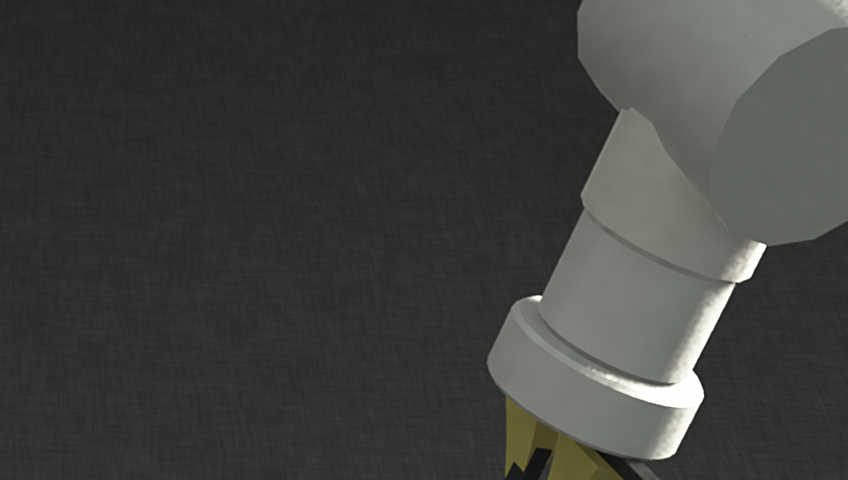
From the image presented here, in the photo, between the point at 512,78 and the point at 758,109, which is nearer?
the point at 758,109

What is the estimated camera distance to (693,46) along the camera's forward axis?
2.327ft

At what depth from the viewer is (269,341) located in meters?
2.944

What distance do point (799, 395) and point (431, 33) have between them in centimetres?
110.4

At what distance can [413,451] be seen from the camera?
2.788 m

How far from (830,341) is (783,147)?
8.136 feet

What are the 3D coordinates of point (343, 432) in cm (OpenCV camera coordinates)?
(-10.9, 26.2, 280.1)

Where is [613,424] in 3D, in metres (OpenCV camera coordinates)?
(0.069, 0.067, 0.750)

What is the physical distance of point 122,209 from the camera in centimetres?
316.6

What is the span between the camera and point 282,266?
3.100 m

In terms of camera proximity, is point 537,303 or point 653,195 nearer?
point 653,195

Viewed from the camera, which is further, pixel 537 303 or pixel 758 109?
pixel 537 303

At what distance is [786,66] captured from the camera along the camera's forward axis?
68.7cm

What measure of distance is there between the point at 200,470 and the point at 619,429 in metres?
1.995

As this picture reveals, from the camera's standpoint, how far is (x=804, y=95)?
0.699m

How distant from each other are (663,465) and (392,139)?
86.1cm

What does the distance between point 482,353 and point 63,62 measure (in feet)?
3.226

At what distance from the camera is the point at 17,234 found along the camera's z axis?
307.5 centimetres

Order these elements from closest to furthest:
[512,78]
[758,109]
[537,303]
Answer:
[758,109] → [537,303] → [512,78]

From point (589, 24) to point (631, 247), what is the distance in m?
0.085

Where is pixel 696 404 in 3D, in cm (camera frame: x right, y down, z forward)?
(10.2, 6.1, 76.9)

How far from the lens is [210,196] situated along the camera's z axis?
322.8 centimetres

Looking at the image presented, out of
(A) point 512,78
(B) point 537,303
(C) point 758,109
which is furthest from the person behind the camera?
(A) point 512,78
